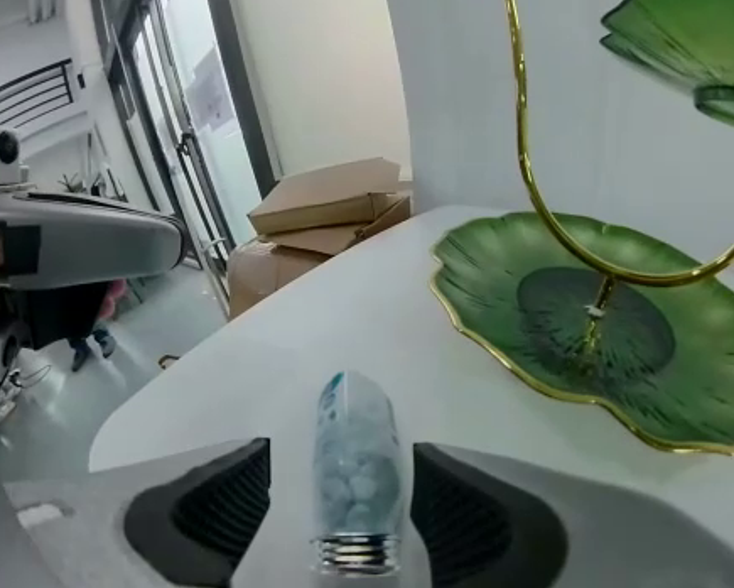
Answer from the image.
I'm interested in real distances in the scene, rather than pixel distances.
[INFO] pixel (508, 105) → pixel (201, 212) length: 216.2 centimeters
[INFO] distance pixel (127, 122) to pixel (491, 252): 390.6 centimeters
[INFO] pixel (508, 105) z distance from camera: 37.3 centimeters
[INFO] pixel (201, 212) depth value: 179.8 centimeters
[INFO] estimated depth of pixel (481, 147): 43.6 centimeters
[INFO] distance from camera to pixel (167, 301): 199.3 centimeters
